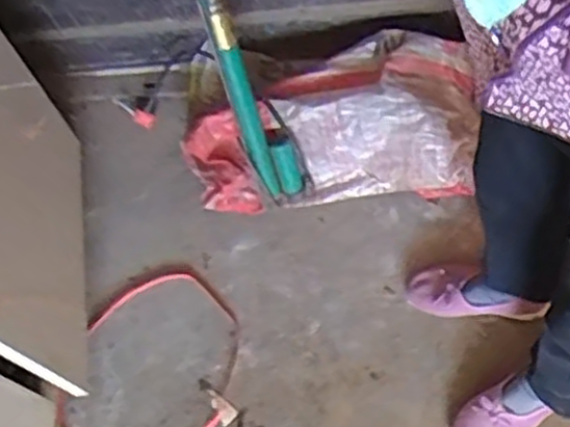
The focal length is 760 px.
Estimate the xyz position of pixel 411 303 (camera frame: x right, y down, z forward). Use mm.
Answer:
(202, 144, 1190)

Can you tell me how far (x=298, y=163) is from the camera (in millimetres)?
1290

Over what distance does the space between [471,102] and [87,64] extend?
0.673 m

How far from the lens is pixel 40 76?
1391 millimetres

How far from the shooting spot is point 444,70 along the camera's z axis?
4.233ft

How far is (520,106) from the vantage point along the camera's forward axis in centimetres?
47.7

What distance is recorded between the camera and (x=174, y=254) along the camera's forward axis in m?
1.323

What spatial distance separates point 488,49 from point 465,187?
2.683ft

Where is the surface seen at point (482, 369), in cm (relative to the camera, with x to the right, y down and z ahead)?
(31.2, 24.7, 116.0)

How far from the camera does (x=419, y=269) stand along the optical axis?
1.256 m

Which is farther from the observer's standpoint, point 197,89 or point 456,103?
point 197,89

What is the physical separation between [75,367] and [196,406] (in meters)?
0.349

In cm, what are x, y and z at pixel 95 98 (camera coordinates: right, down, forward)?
(-32.9, -20.2, 146.2)

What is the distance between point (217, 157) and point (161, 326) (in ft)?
0.958

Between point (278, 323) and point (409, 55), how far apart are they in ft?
1.601

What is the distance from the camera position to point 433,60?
1274 millimetres

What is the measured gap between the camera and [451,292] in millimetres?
1173

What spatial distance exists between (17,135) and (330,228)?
0.546 metres

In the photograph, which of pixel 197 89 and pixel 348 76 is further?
pixel 197 89

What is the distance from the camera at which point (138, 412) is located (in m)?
1.183
